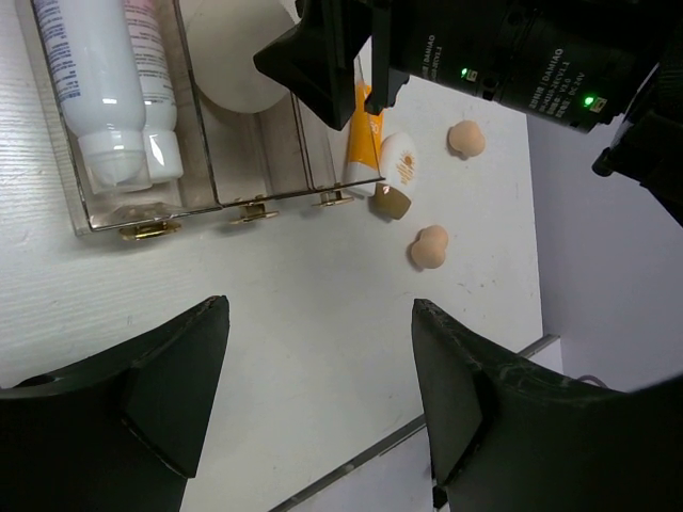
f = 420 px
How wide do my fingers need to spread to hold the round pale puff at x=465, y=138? Roughly 4.2 centimeters.
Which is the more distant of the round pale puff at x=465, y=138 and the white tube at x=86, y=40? The round pale puff.
